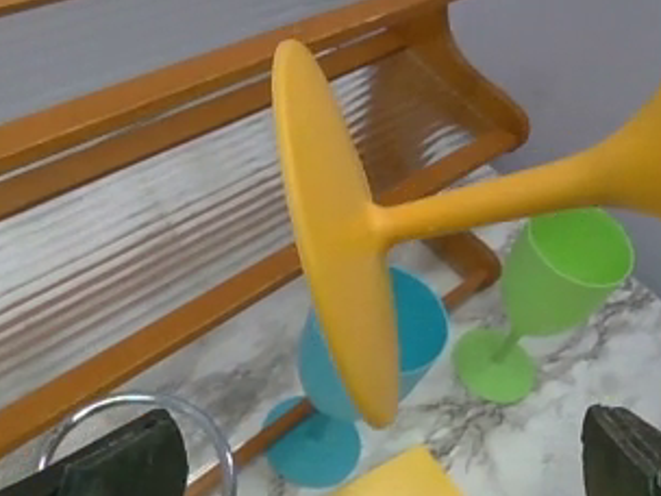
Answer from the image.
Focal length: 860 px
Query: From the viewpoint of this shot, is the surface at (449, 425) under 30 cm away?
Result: no
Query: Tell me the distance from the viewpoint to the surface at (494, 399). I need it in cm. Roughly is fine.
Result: It's roughly 69 cm from the lens.
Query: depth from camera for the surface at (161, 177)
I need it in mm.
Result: Roughly 748 mm.
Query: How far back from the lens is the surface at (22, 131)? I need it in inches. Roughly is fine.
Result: Approximately 14 in.
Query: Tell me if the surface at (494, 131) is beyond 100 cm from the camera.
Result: no
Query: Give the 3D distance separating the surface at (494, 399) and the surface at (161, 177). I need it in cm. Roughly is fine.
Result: Roughly 34 cm.
